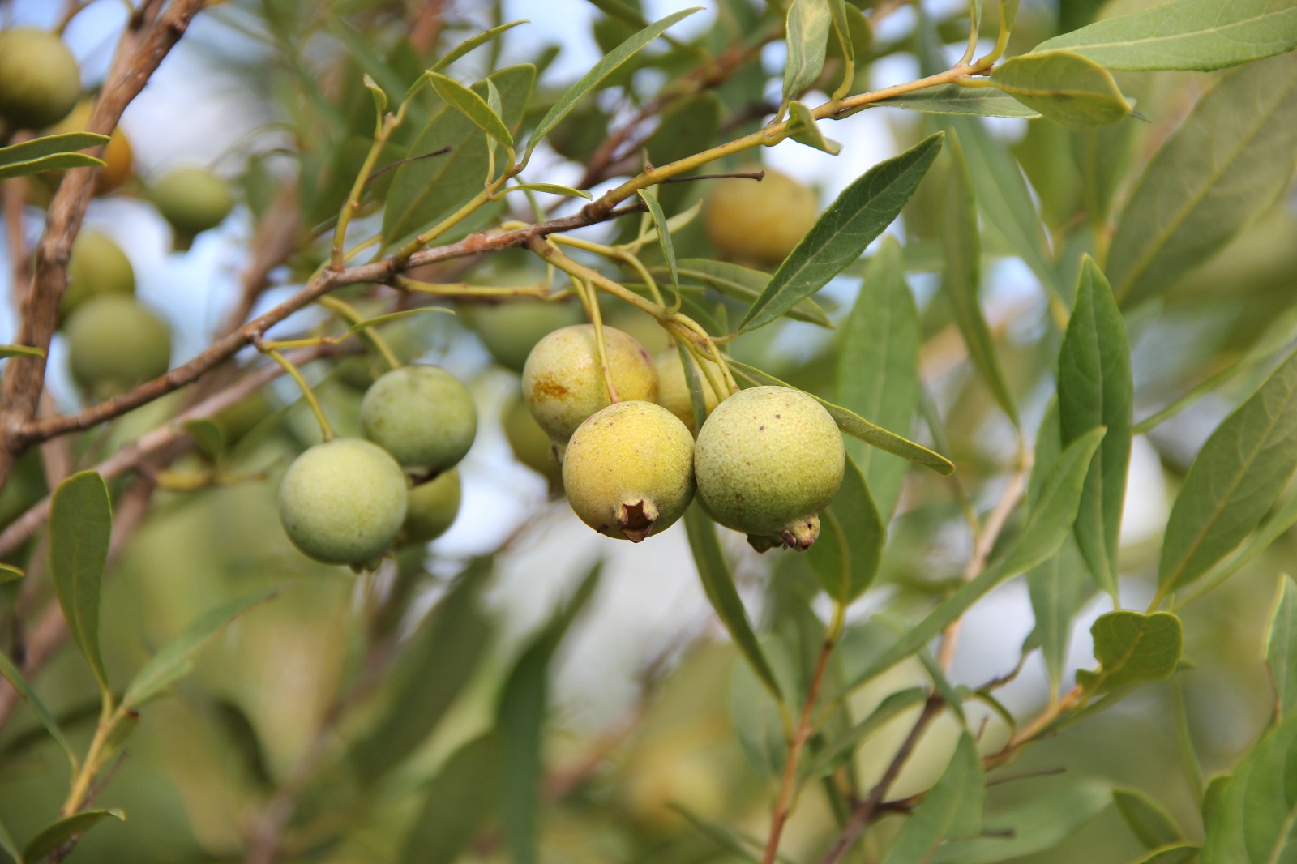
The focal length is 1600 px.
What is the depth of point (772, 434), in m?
0.242
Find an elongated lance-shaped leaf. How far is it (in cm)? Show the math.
Position in the image: (1093, 408)
Edge pixels: (1087, 256), (1106, 591)
Apparent size = sqrt((1106 - 1087)^2 + (591 - 256)^2) = 336 px
Physical size: about 6.5 cm
Distance = focal length * physical size / apparent size = 1600 * 6.5 / 336 = 31.0 cm
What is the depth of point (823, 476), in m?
0.246
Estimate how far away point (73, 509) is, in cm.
28.6
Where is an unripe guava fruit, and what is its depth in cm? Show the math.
Position in the image: (769, 466)
Edge pixels: (762, 387), (777, 545)
Apparent size = sqrt((777 - 762)^2 + (545 - 387)^2) = 159 px
Physical size: about 2.4 cm
Distance = focal length * physical size / apparent size = 1600 * 2.4 / 159 = 24.2 cm
